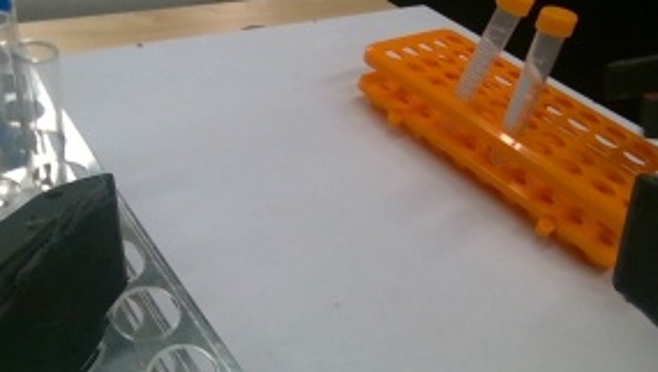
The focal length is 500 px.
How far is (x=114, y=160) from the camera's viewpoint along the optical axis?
0.989ft

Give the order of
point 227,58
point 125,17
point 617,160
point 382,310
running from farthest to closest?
point 125,17
point 227,58
point 617,160
point 382,310

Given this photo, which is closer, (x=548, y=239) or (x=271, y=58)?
(x=548, y=239)

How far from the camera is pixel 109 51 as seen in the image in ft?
1.295

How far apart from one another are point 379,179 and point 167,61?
0.660 feet

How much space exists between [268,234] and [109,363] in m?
0.155

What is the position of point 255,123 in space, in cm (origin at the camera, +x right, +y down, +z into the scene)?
(-5.5, -4.6, 36.7)

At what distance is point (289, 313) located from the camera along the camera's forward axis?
0.821ft

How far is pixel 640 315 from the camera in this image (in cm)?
31.1

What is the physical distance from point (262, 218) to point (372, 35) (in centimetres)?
31.9

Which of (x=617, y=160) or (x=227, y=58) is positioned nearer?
(x=617, y=160)

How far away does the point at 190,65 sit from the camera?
40.8cm

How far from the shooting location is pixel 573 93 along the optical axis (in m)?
0.537

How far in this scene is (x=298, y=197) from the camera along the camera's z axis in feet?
1.043

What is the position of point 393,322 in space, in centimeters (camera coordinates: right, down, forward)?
(3.3, 7.1, 26.2)

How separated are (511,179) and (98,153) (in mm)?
274

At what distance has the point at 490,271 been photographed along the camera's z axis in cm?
30.9

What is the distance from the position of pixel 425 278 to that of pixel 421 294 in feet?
0.043

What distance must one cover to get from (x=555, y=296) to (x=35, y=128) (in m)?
0.291

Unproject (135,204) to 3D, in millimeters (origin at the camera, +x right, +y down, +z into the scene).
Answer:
(-109, 10, 279)

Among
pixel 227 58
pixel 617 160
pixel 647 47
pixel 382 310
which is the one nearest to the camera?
pixel 382 310

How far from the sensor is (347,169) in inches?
13.87

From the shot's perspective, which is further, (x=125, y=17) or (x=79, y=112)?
(x=125, y=17)
